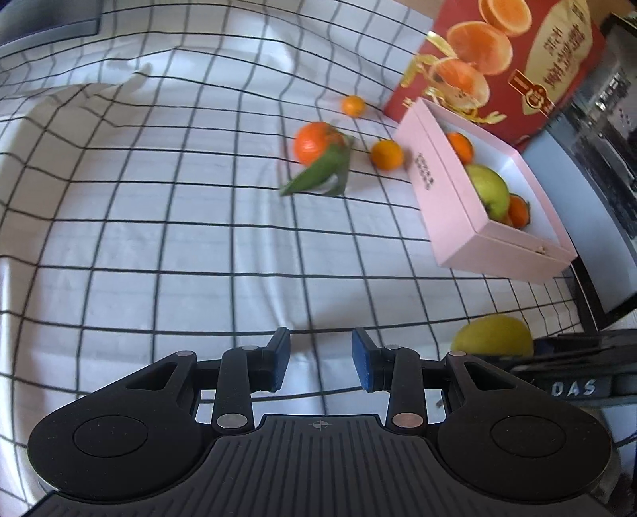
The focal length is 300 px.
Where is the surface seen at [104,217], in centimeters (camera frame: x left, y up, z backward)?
(15.0, 3.2, -16.8)

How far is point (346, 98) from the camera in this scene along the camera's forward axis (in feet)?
1.071

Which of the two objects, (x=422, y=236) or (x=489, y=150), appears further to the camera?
(x=489, y=150)

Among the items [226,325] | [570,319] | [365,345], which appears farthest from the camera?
[570,319]

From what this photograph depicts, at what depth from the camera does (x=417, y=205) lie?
0.284m

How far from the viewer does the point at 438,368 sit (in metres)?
0.086

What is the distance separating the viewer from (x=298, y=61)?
0.937ft

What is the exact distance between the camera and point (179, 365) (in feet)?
0.266

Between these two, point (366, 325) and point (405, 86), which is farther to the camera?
point (405, 86)

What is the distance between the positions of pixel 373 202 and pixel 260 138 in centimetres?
12.1

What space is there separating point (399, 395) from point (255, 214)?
0.170m

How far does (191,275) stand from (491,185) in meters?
0.241

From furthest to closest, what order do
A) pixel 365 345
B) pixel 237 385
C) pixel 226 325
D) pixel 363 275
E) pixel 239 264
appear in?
pixel 363 275, pixel 239 264, pixel 226 325, pixel 365 345, pixel 237 385

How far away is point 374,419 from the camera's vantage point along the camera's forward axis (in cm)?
6.2

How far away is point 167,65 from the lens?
0.234m

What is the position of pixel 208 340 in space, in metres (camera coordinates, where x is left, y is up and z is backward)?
(0.062, -0.043, -0.155)

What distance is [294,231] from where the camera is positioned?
0.709 feet

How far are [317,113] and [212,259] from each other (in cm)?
22.9

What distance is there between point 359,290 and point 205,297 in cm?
10.4

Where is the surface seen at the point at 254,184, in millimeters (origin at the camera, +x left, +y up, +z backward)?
(51, 62, -227)

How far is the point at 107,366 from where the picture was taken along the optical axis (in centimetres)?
12.6

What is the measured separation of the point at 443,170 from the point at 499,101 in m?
0.192

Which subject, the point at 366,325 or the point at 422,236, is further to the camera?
the point at 422,236
